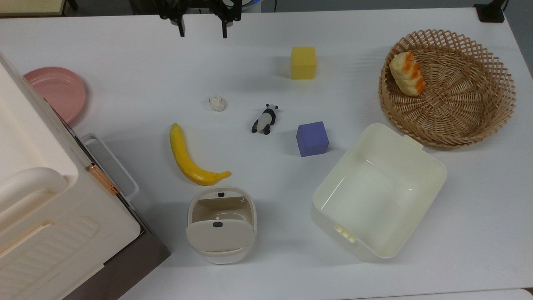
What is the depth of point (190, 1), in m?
0.58
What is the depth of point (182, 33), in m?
0.66
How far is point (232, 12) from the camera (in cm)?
62.6
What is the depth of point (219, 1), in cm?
61.6
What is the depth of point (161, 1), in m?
0.59
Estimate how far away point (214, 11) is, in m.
0.60
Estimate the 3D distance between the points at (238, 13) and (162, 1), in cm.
12.1
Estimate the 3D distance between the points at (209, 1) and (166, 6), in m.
0.09
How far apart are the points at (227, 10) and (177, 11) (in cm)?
8.5
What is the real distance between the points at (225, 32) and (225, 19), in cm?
3.3
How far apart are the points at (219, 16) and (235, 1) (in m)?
0.04
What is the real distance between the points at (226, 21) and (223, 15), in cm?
1.5
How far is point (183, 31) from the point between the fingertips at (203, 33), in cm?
3.7
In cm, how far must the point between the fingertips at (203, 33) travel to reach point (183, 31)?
3.7
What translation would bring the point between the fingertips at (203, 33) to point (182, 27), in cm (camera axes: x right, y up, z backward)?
-3.5, 0.3, 2.0
